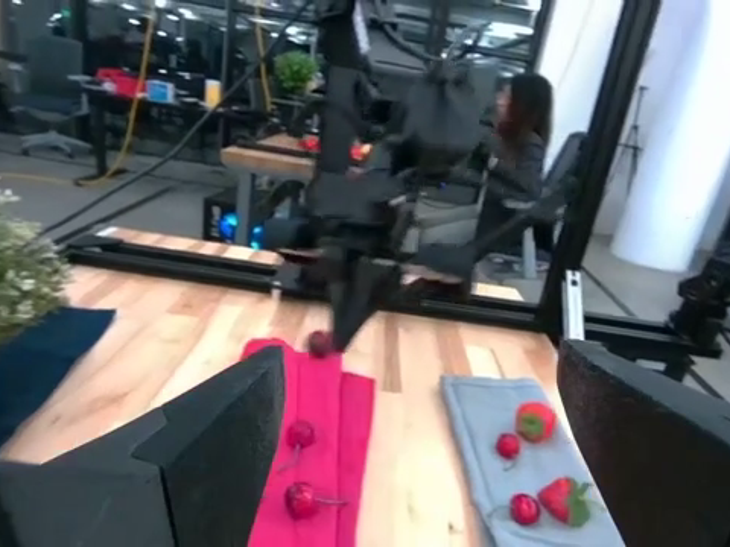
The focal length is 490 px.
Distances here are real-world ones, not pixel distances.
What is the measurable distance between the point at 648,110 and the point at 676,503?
499.2cm

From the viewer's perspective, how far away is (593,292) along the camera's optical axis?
3.394 metres

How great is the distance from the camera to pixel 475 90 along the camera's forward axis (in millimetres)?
386

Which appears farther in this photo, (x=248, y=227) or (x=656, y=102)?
(x=656, y=102)

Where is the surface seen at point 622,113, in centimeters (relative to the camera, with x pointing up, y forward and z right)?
(21.2, 64.2, 34.1)

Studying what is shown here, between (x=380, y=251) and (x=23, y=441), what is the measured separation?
329 mm

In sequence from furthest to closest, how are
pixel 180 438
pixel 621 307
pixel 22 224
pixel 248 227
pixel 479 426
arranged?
pixel 621 307 > pixel 248 227 > pixel 479 426 > pixel 22 224 > pixel 180 438

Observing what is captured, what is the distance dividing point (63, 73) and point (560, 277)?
16.092ft

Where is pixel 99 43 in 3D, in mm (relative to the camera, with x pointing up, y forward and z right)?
(1993, 4285, -2291)

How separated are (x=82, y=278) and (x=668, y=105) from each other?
461.2 cm

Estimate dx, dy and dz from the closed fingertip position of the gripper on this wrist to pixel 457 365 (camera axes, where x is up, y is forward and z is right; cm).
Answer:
(-9.7, 51.5, 10.5)

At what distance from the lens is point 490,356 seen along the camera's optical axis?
25.97 inches

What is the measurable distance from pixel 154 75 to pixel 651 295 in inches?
169.57

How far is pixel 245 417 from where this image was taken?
0.268ft

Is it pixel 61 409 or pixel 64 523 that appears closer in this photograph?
pixel 64 523

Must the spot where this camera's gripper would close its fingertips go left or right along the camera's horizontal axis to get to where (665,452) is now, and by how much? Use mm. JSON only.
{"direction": "right", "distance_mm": 32}

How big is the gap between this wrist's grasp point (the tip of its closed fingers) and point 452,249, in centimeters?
28.5

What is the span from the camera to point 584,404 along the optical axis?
9.3cm

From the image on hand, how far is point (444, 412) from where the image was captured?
0.523 m

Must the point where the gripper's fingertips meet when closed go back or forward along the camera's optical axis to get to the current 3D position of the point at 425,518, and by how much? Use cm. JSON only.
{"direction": "forward", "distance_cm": 27.6}

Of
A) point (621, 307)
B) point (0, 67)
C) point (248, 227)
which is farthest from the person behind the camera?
point (0, 67)

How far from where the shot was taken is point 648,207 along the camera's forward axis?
417.1 cm

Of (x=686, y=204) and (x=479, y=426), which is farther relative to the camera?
(x=686, y=204)

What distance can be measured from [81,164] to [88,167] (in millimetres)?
112

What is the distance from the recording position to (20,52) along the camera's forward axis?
433.5 centimetres

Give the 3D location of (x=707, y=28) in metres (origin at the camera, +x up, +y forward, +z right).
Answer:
(1.870, 3.671, 2.613)

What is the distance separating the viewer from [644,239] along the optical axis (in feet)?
13.853
